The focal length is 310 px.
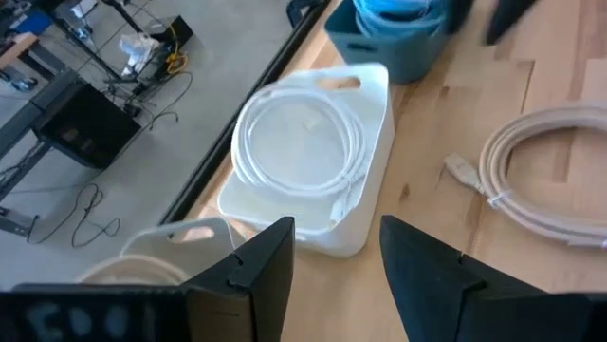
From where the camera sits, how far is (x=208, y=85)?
2507mm

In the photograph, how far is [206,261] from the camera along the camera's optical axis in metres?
0.332

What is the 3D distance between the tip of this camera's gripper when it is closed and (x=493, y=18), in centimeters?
19.8

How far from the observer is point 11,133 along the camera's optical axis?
2103 mm

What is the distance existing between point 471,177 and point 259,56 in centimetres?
240.0

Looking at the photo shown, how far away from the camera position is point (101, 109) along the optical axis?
7.546ft

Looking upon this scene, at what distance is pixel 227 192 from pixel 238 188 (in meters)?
0.012

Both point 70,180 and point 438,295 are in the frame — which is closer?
point 438,295

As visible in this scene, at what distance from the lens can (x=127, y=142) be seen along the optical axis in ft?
8.135

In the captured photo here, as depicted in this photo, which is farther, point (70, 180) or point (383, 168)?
point (70, 180)

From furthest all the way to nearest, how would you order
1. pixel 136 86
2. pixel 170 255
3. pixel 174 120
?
pixel 136 86
pixel 174 120
pixel 170 255

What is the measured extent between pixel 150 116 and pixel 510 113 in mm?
2757

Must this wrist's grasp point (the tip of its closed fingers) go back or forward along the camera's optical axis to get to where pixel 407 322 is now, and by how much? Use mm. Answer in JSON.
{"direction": "back", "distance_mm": 26}

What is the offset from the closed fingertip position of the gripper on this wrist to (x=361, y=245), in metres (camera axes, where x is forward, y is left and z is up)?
(0.192, -0.044, -0.052)

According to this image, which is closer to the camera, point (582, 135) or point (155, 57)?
point (582, 135)

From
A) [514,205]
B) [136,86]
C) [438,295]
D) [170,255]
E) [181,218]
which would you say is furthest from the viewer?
[136,86]

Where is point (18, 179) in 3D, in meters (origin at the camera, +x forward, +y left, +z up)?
(2.427, 2.298, -0.045)

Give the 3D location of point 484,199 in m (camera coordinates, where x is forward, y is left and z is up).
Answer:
(0.285, -0.166, -0.024)

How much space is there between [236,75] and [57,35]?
1982 mm

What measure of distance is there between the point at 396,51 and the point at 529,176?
192 millimetres

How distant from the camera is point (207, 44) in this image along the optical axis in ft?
9.637

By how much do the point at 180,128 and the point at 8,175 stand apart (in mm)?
1456

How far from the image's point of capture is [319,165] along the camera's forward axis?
1.255 feet

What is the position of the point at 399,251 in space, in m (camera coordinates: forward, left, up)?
(0.087, -0.026, -0.022)

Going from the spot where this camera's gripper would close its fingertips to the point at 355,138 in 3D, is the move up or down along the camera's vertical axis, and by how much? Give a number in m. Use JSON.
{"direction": "up", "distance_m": 0.058}

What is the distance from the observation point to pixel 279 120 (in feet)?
1.228

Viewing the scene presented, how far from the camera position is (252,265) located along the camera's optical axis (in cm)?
6.9
